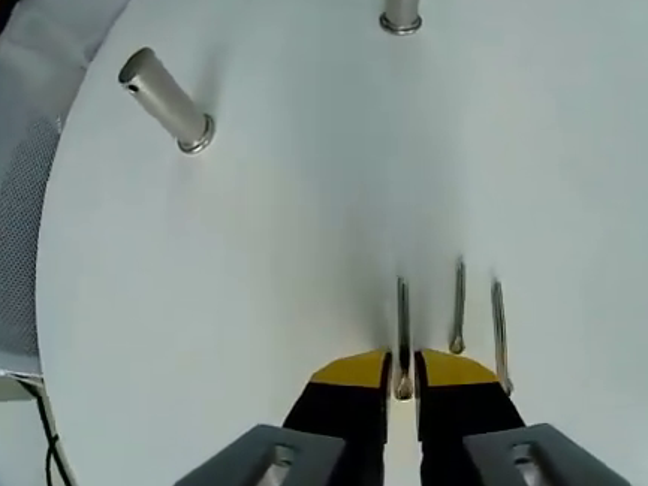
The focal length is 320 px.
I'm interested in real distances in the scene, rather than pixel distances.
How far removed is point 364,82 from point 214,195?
98mm

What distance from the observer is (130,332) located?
15.1 centimetres

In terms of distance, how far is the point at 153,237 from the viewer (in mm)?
159

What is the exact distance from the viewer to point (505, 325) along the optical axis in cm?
11.7

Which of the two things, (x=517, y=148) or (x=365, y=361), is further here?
(x=517, y=148)

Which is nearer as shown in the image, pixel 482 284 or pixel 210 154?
pixel 482 284

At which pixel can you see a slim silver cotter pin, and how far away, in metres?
(403,328), 0.126 metres

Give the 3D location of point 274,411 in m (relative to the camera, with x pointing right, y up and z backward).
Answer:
(-0.026, -0.077, -0.130)

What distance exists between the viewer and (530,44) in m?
0.14

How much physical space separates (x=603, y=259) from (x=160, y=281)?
227mm

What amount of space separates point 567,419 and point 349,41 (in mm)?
240

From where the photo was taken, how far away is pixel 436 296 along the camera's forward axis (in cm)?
12.6

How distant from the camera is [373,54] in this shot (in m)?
0.16

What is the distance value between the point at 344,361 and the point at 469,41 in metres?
0.18

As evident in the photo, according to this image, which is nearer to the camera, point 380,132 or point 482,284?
point 482,284

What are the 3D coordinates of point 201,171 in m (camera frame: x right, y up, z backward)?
(-0.068, 0.037, -0.160)

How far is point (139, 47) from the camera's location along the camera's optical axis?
0.674 ft

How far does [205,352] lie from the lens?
14.1 cm
